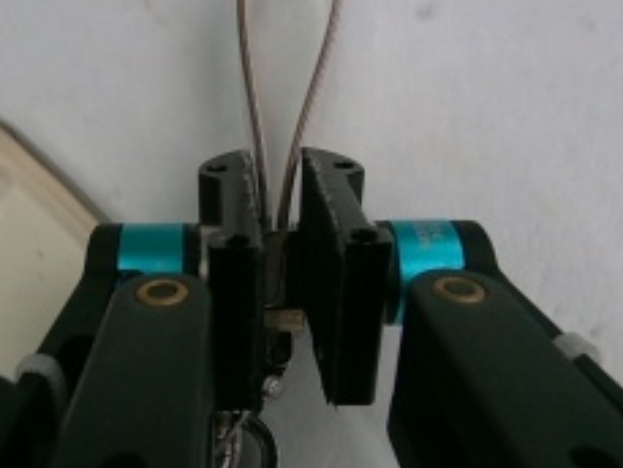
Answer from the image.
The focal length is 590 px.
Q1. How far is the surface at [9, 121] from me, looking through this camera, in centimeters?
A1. 11.6 centimeters.

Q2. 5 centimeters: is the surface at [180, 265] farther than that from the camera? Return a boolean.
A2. True

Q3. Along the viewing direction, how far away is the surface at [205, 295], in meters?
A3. 0.073 meters.

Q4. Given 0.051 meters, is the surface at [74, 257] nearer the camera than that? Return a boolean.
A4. False

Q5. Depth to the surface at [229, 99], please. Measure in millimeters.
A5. 124 millimeters.

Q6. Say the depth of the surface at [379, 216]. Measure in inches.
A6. 4.6 inches.

